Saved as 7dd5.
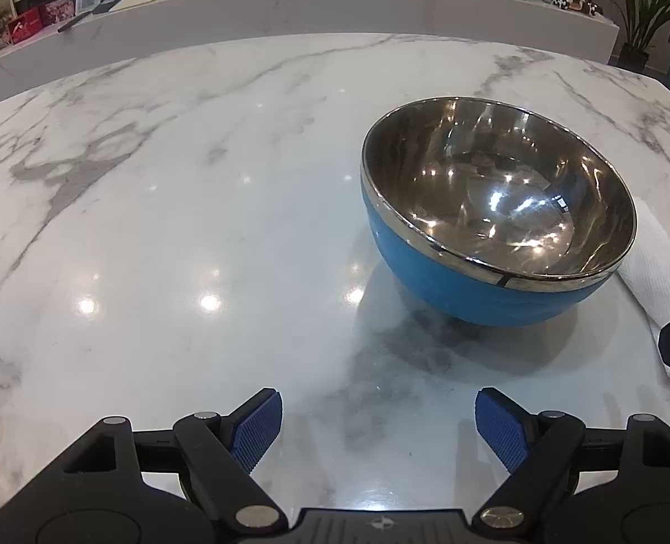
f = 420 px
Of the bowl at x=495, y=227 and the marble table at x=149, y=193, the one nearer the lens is the bowl.
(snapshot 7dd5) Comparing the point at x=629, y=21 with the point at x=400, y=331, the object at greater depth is the point at x=629, y=21.
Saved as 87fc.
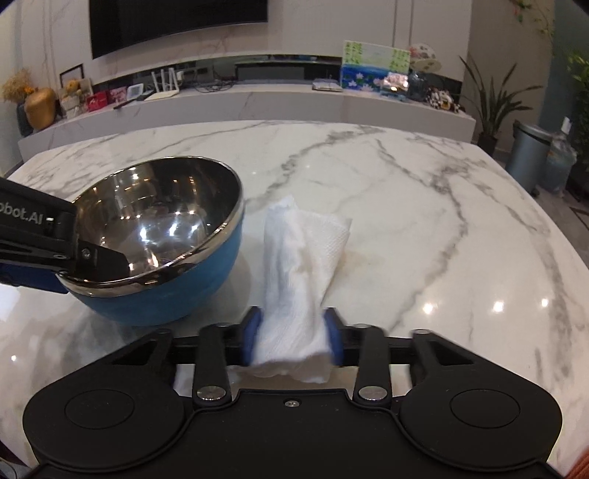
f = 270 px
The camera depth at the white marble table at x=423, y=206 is 27.8 cm.
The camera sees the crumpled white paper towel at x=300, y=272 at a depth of 14.9 cm.
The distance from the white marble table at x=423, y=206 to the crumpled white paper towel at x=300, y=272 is 19.9 cm.
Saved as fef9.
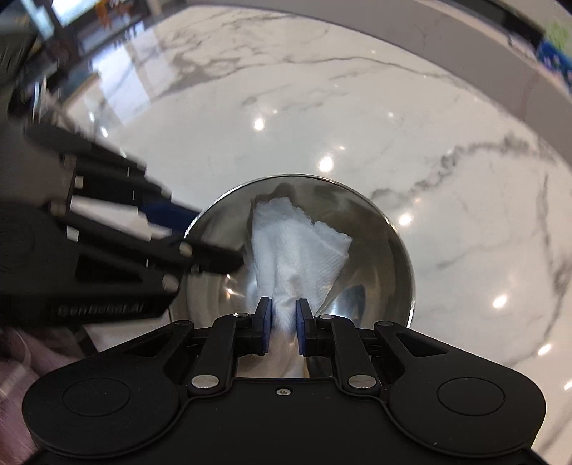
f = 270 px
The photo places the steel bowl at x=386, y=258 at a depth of 13.7 cm.
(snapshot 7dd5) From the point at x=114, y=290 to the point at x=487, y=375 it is 20.6 cm.
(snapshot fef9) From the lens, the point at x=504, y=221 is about 20.8 cm away.
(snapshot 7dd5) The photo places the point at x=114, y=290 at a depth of 21.8 cm.
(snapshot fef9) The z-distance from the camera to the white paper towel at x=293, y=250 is 15.3 cm.
